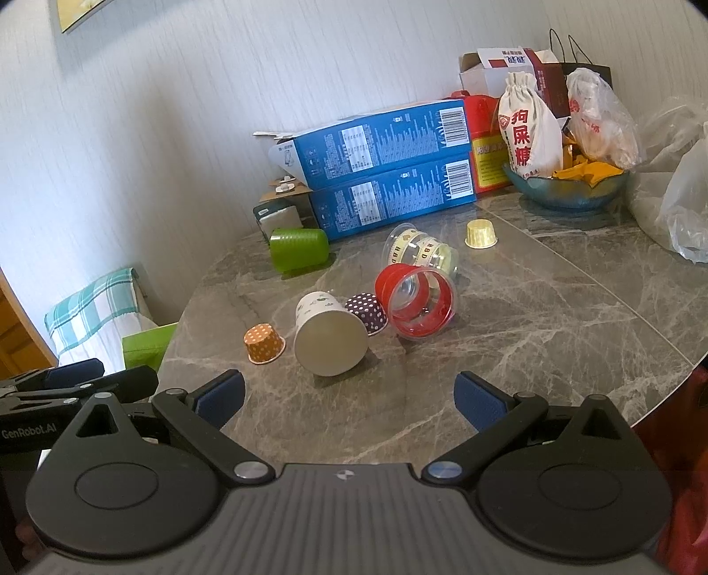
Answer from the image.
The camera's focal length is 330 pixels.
Estimate how far from the lens the grey marble table near column 553, row 309 is. In inches, please.
=> Relative to the camera, the grey marble table near column 553, row 309 sits at a depth of 12 in.
ok so the white leaf-print paper cup near column 329, row 336 and the green cup near column 298, row 249, which one is further away from the camera in this shot
=> Between the white leaf-print paper cup near column 329, row 336 and the green cup near column 298, row 249, the one lying at greater depth is the green cup.
is the yellow cup near column 480, row 234 further away than 13 in from cam
(Y/N)
=> Y.
What's the z-distance of pixel column 211, row 178 from the camera, in inches?
=> By my estimate, pixel column 211, row 178 is 29 in from the camera.
